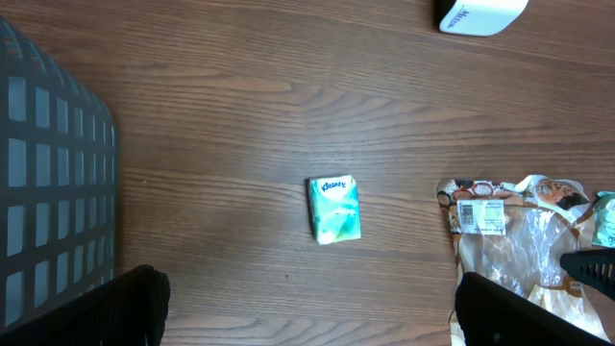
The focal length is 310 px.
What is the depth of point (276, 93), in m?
0.379
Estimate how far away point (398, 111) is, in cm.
40.1
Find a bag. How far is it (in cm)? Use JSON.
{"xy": [513, 255], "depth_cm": 39.9}
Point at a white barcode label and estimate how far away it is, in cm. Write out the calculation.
Pixel: (481, 216)
Endpoints: (458, 217), (504, 217)
Apparent size = 504 - 458 = 46 px
Actual size: about 5.9 cm
Distance from the camera = focal length * actual size / apparent size = 310 * 5.9 / 46 = 39.8 cm
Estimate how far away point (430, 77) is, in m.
0.408
